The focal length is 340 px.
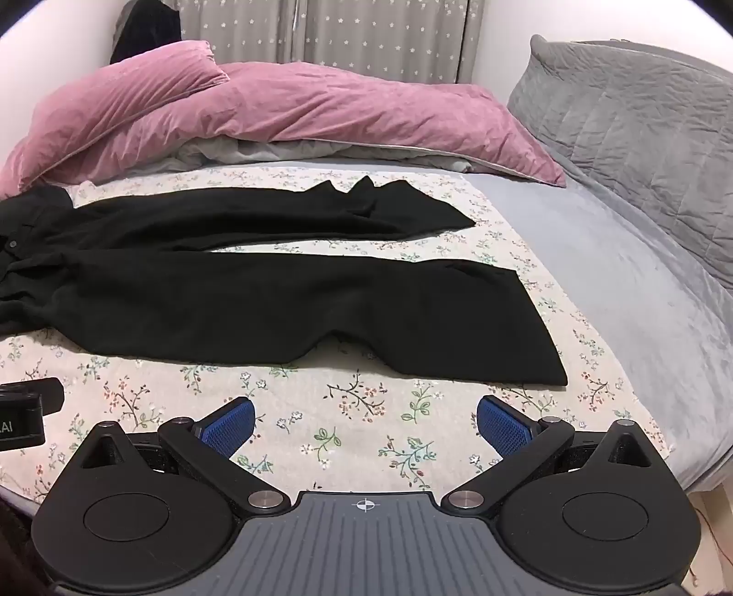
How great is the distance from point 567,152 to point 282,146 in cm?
103.6

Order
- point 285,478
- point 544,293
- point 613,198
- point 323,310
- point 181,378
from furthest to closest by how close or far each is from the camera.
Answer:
point 613,198 > point 544,293 > point 323,310 > point 181,378 > point 285,478

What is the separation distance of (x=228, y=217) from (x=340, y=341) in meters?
0.276

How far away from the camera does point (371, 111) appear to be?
74.6 centimetres

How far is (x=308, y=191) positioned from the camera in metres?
0.576

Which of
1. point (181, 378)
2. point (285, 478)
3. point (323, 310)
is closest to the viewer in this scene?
point (285, 478)

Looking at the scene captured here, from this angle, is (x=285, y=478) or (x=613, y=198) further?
(x=613, y=198)

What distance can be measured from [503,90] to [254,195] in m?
1.987

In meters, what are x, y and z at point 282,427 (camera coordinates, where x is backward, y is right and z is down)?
(-0.262, -0.071, 0.090)

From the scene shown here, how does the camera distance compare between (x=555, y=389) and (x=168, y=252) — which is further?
(x=168, y=252)

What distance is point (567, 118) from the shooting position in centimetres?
102.0

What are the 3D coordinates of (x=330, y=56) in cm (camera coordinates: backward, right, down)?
(-181.0, -26.7, -176.7)

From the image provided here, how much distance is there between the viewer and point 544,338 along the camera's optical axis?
0.363 m

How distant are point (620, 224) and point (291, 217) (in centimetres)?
87.5

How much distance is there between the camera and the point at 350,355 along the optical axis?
326 millimetres

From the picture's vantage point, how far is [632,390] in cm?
32.2

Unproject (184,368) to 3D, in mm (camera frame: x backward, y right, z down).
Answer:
(-289, -177, 49)

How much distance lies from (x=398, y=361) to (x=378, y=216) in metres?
0.318

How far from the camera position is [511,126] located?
2.805ft

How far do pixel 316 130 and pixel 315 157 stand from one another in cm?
7.0

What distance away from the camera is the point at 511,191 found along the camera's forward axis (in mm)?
781

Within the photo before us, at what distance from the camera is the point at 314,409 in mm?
278

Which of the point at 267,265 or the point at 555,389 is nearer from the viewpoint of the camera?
the point at 555,389
